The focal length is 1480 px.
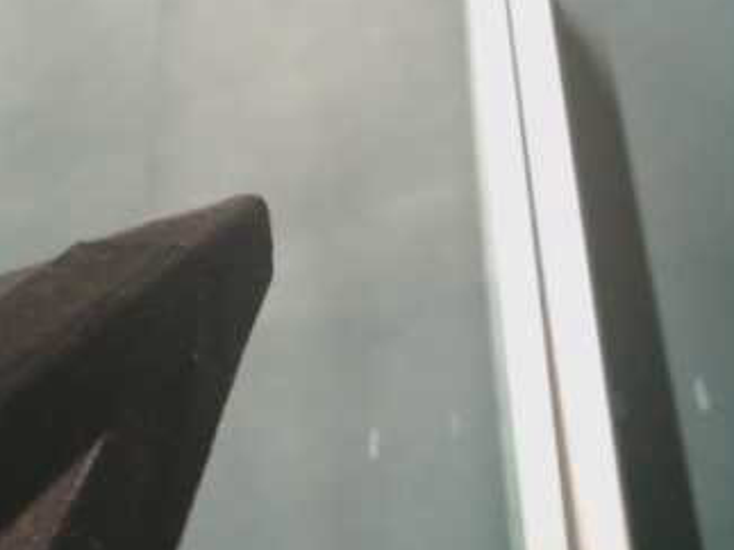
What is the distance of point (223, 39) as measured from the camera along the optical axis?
2.098 feet

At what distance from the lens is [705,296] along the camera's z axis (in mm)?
508

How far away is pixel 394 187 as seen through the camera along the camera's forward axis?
57.0cm

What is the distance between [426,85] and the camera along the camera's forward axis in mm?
598

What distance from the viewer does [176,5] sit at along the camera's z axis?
2.162ft

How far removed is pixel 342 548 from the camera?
0.485 metres

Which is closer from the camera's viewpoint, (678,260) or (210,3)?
(678,260)

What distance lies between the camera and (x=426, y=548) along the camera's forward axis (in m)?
0.478

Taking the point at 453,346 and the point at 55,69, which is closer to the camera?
the point at 453,346

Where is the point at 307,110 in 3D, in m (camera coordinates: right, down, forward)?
(-0.024, -0.067, 0.604)

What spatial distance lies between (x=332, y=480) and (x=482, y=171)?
0.453 ft

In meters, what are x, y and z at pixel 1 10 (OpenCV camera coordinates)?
(-0.166, -0.121, 0.682)

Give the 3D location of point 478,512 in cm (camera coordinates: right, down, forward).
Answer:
(3.6, 7.7, 48.1)

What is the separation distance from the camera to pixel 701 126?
55.2 centimetres

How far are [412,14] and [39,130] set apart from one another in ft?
0.536

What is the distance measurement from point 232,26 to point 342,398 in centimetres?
20.3

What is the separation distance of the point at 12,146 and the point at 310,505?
0.224 meters

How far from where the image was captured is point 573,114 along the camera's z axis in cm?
57.0

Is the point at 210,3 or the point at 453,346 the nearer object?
the point at 453,346

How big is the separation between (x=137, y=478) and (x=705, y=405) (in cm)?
37.6

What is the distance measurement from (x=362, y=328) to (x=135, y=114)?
0.156 m
